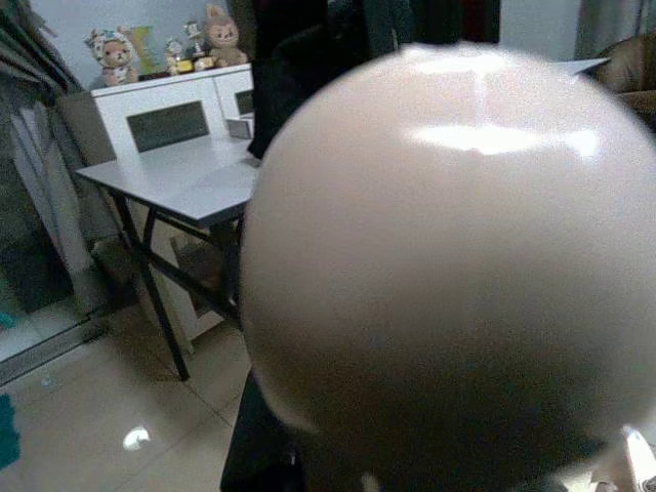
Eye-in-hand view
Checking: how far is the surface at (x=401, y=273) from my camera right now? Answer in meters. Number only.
0.064
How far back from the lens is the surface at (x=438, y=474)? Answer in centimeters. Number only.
7.4
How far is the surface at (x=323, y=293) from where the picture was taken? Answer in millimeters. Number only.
73
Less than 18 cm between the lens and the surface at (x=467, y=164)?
Yes.
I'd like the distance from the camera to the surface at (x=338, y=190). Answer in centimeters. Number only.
7.1
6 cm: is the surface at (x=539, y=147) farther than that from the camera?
Yes.
